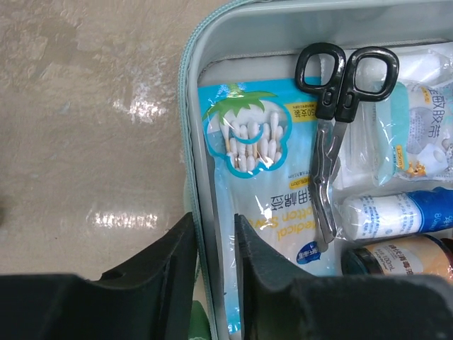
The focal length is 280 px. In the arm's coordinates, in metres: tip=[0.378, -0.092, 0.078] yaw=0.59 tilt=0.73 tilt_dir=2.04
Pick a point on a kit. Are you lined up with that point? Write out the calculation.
Kit: at (316, 103)
Going straight down, the gripper lands at: (215, 217)
Offset right in the image ≈ 0.070 m
Offset up in the image ≈ 0.066 m
Image right, in the arm's axes = (cos(yaw), sin(yaw)) = (cos(0.59), sin(0.59)) = (0.831, 0.556)
Image up, in the arm's axes = (-sin(yaw), cos(yaw)) = (-0.556, 0.831)
Move = offset right × image right + offset up × image up = 0.070 × (0.831, 0.556) + 0.066 × (-0.556, 0.831) = (0.021, 0.094) m
Target = tip + move = (0.378, -0.092) + (0.021, 0.094) = (0.399, 0.002) m
Distance to move = √(0.021² + 0.094²) = 0.096 m
Lined up (within 0.02 m)? 0.096 ≥ 0.02, so no
